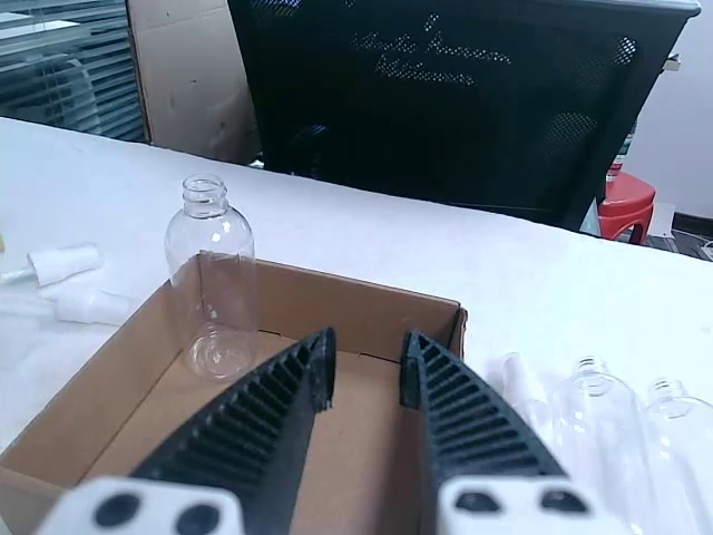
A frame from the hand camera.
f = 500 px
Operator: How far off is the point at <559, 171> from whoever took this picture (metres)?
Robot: around 0.68m
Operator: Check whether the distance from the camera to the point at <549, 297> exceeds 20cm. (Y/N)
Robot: Y
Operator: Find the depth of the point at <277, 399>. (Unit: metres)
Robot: around 0.11m
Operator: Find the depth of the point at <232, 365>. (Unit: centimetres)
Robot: around 30cm
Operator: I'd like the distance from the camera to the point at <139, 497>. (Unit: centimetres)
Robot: around 7cm
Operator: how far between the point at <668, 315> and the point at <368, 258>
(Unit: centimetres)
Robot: around 26cm
